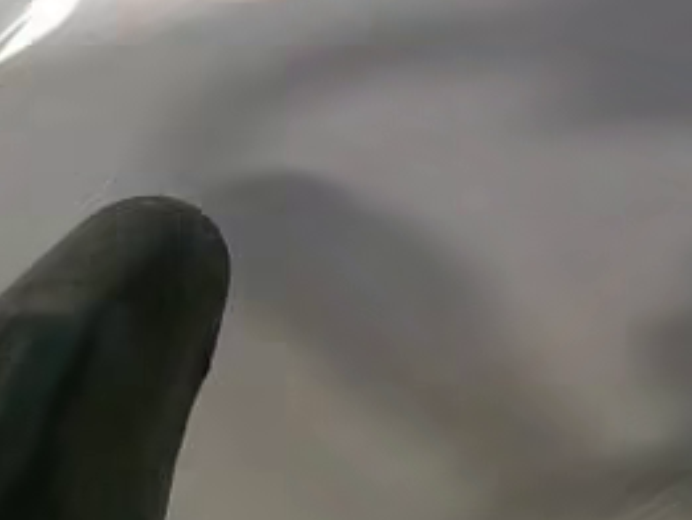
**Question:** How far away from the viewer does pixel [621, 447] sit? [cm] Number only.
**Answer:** 17.3

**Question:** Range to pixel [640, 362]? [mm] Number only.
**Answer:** 158

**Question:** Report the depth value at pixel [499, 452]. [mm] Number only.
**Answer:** 166

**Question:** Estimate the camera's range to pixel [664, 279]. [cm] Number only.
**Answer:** 14.6

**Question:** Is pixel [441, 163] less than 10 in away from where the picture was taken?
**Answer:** Yes.

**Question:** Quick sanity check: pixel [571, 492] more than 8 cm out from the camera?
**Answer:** Yes.

